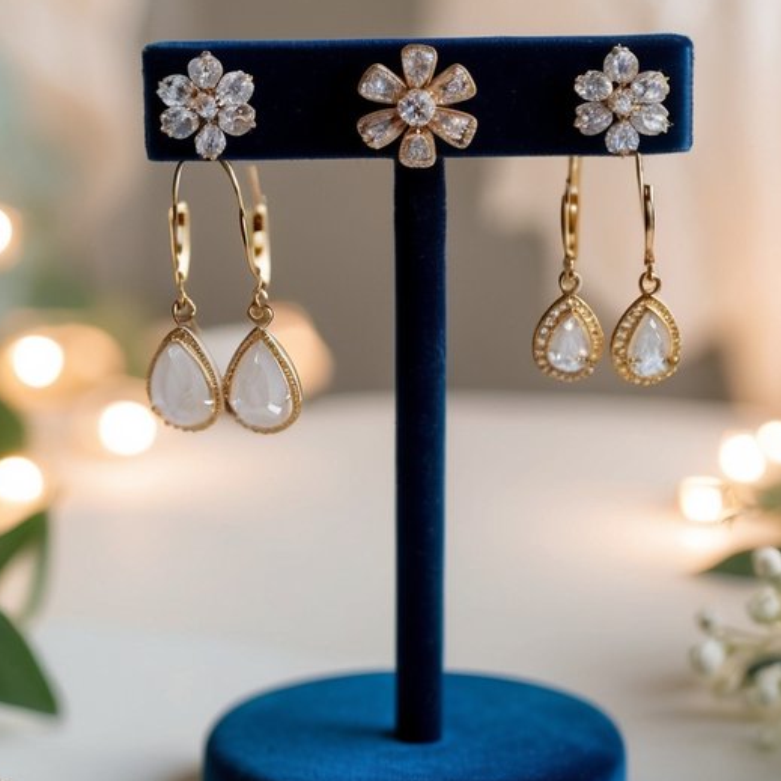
[request] Estimate the physical length of the teardrop drop earring at pixel [184, 345] from the picture.
[reply] 43 mm or so.
